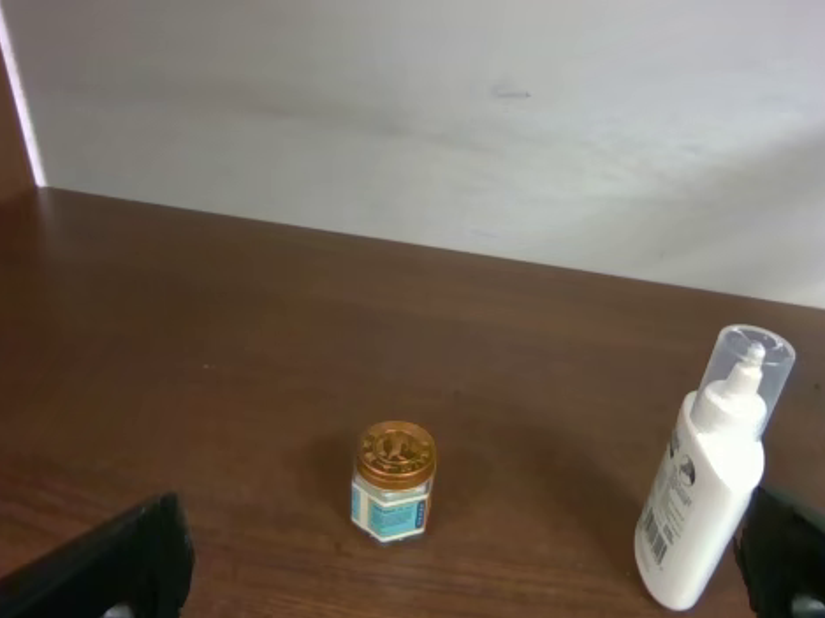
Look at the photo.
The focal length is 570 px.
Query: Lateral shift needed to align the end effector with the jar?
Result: left by 36mm
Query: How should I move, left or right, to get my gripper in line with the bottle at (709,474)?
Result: right
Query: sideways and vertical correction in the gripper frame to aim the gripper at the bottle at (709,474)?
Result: right by 98mm and down by 86mm
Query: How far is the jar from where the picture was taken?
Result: roughly 276mm
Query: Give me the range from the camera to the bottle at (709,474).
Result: roughly 231mm
